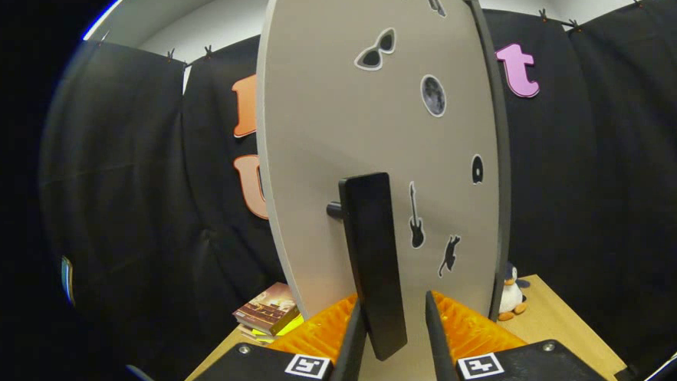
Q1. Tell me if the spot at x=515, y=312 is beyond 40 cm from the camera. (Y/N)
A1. Y

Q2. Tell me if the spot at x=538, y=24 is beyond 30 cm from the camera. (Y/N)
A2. Y

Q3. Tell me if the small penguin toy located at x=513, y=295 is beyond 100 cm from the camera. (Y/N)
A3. N

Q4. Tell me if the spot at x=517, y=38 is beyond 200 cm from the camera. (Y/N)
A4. N

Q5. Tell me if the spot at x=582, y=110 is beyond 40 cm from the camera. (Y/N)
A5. Y

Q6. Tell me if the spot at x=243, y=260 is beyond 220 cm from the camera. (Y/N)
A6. N

